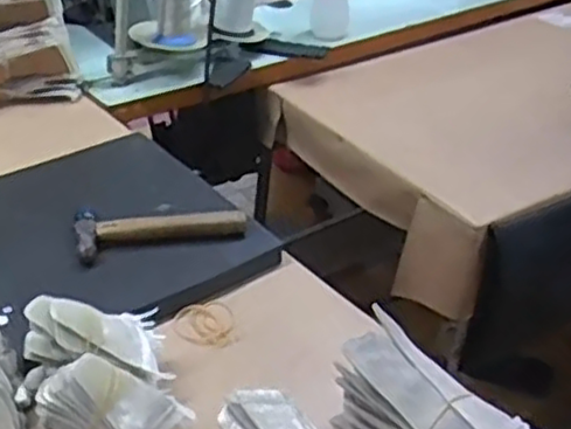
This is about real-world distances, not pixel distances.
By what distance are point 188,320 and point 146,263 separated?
9.6 centimetres

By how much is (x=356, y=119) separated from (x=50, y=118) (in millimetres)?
530

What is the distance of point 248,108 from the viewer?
1343 mm

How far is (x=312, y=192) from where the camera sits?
2.154 metres

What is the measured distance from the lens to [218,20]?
1.307 m

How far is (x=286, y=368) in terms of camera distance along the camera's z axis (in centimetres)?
77.6

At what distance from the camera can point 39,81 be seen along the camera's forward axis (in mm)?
1131

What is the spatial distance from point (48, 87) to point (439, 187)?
0.665 meters

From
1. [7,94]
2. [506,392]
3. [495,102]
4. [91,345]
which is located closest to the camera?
[91,345]

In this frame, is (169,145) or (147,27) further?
(169,145)

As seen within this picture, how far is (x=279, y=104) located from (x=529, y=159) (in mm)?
423

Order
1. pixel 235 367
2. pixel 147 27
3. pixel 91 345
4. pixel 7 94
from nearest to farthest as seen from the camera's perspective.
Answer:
pixel 91 345 < pixel 235 367 < pixel 7 94 < pixel 147 27

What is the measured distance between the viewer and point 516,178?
4.406 ft

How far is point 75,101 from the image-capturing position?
1.145m

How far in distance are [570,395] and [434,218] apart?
3.119 feet

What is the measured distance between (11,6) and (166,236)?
20.74 inches

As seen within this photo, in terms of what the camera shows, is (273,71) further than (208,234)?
Yes

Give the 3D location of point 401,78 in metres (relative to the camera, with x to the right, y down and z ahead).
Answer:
(0.195, -0.230, 1.356)

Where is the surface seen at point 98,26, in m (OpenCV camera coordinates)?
(-0.327, -0.330, 1.362)

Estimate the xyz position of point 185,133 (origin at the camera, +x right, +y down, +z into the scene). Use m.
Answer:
(-0.182, -0.146, 1.427)

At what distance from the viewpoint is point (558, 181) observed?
1338 mm

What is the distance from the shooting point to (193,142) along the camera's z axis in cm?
144.0

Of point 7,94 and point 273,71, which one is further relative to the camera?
point 273,71
